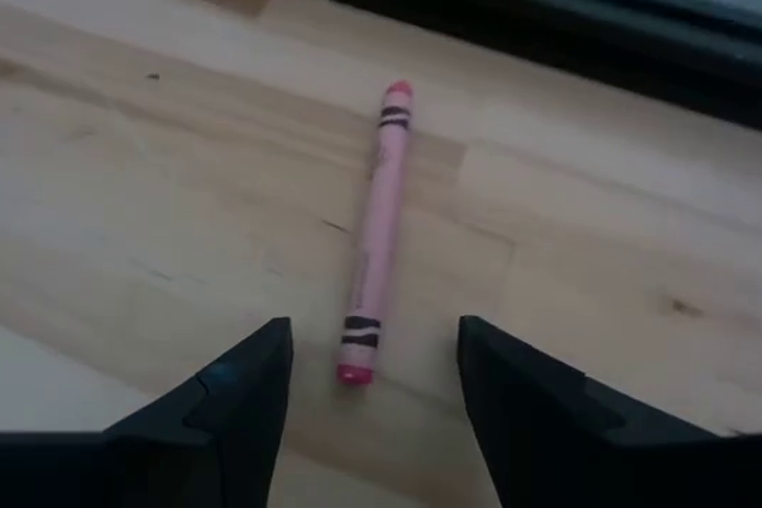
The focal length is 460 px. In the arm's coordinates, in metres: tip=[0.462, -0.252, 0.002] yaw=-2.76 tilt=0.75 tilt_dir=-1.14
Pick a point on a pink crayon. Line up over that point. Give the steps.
Pink crayon: pixel (373, 233)
Spot straight below the gripper: (377, 334)
Error right in the image ≈ 0.000 m
Error up in the image ≈ 0.026 m
Image right, in the arm's axes = (cos(yaw), sin(yaw)) = (cos(-2.76), sin(-2.76)) = (-0.928, -0.372)
Image up, in the arm's axes = (-sin(yaw), cos(yaw)) = (0.372, -0.928)
Move = error right * image right + error up * image up = 0.000 * (-0.928, -0.372) + 0.026 * (0.372, -0.928) = (0.010, -0.024) m
Goal = tip + move = (0.462, -0.252) + (0.010, -0.024) = (0.472, -0.276) m
Distance to move = sqrt(0.010^2 + (-0.024)^2) = 0.026 m
Lined up already (within 0.02 m)? 0.026 >= 0.02, so no
